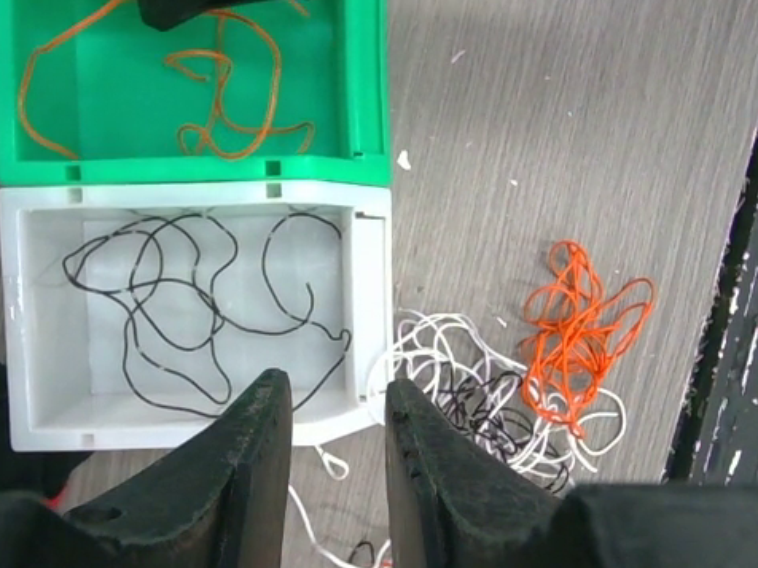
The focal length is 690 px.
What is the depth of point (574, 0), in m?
0.38
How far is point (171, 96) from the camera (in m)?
0.38
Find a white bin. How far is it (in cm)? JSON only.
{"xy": [80, 411], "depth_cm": 34.3}
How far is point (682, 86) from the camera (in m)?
0.39
